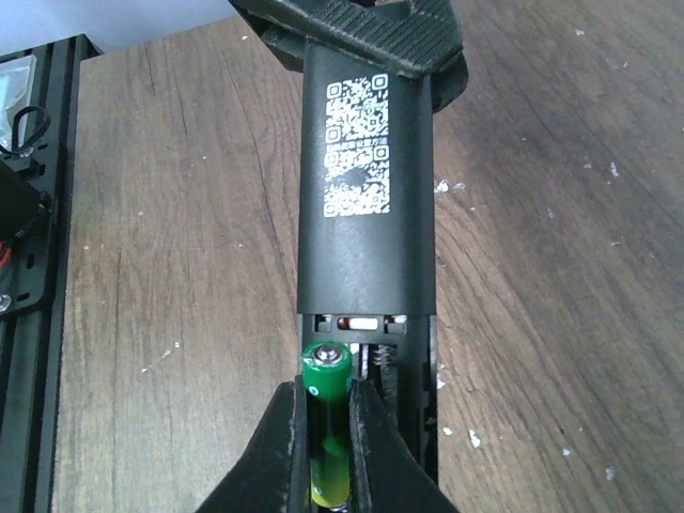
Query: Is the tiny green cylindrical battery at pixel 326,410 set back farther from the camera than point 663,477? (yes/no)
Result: No
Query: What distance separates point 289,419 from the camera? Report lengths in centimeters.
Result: ~7.2cm
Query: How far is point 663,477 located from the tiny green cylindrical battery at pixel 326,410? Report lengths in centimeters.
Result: ~25.3cm
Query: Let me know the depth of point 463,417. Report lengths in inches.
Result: ~10.3in
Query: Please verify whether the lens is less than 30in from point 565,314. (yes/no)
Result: Yes
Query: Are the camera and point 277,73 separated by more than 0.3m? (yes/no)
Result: Yes
